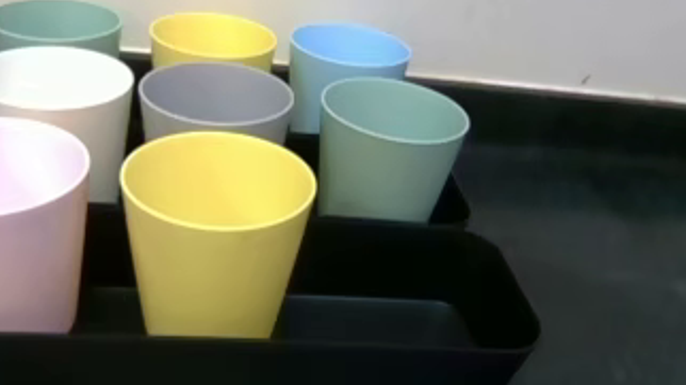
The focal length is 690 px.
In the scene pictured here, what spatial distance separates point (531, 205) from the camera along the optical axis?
0.482 meters

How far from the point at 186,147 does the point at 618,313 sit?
0.251 meters

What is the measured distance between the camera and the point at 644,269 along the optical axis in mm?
431

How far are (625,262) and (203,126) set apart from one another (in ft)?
0.907

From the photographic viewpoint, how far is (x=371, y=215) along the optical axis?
0.365m

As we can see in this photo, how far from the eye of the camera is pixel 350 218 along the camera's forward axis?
0.340m

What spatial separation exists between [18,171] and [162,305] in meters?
0.086

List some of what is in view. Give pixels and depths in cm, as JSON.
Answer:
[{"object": "tray", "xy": [373, 356], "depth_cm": 27.7}]

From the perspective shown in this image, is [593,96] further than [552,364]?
Yes

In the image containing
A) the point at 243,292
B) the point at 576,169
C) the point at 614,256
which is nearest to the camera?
the point at 243,292

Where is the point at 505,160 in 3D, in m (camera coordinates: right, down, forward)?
(0.122, -0.023, 0.534)

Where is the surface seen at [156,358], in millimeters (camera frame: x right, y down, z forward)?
(-73, 65, 262)

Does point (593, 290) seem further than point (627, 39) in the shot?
No

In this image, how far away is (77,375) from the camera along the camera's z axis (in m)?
0.262

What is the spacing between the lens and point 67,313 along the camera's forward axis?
0.285 m

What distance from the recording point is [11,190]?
0.944 feet

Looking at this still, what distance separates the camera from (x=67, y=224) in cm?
25.7

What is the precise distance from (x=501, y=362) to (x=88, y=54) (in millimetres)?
253
